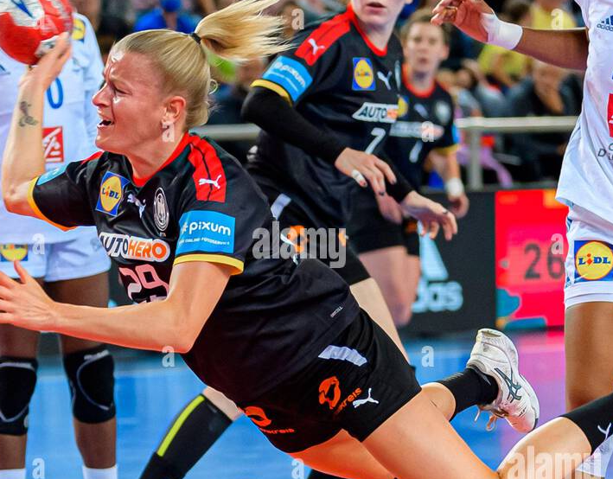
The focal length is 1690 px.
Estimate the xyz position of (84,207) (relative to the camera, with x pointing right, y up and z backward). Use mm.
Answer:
(-646, 94, -4912)

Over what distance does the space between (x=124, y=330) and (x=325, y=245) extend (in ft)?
7.78

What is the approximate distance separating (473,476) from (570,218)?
939 millimetres

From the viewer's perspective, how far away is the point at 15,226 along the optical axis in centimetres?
659

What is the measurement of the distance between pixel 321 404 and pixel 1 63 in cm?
237

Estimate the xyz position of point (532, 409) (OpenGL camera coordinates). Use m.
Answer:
(0.76, -0.57, -5.65)

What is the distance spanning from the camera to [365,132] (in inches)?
265

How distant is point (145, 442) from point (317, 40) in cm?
330

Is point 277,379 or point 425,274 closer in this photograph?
point 277,379

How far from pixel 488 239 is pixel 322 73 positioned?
672 centimetres

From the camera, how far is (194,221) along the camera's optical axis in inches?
176

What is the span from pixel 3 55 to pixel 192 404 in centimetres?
152

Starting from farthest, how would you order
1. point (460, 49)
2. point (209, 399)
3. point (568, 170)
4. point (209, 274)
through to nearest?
point (460, 49) → point (209, 399) → point (568, 170) → point (209, 274)

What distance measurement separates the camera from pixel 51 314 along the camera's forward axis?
4.12 meters

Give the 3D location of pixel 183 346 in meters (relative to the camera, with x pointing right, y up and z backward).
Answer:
(-0.32, -0.28, -4.38)

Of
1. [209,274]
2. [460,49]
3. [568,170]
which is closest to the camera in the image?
[209,274]

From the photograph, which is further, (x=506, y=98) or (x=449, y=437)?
(x=506, y=98)

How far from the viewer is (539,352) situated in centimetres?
1211

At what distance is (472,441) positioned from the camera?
9.14 metres

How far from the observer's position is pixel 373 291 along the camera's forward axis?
6.52 m

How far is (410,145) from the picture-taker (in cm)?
849

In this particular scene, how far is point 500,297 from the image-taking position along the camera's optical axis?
13.1 m

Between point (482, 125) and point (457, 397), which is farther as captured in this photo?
point (482, 125)
